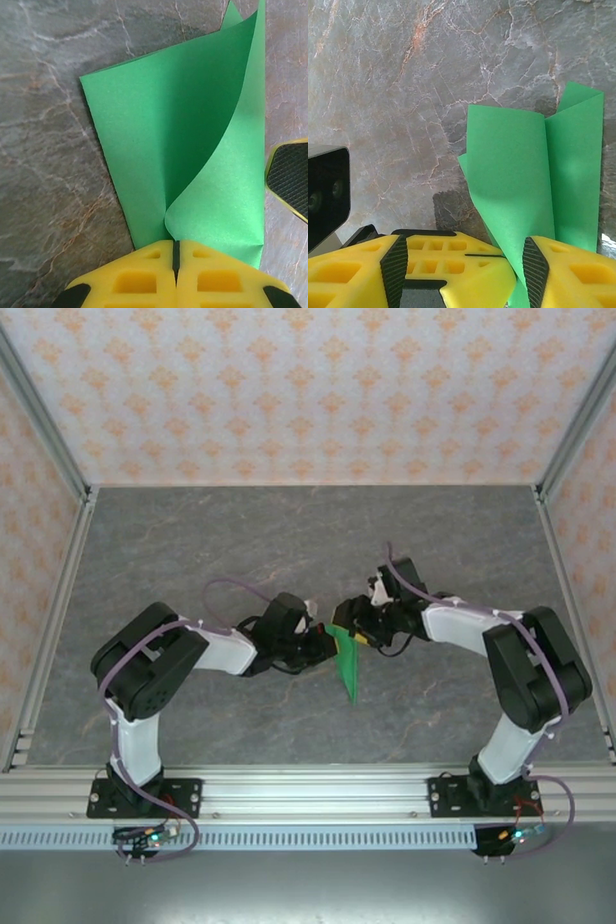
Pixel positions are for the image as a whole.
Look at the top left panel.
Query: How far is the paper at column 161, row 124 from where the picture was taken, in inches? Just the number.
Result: 3.1
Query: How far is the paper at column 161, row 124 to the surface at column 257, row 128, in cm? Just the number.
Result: 3.5
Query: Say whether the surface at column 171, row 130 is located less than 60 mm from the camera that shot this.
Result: no
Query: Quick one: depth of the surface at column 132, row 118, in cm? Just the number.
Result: 7.2
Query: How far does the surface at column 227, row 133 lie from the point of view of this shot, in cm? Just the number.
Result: 8.6
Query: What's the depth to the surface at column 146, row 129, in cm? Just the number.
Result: 7.6
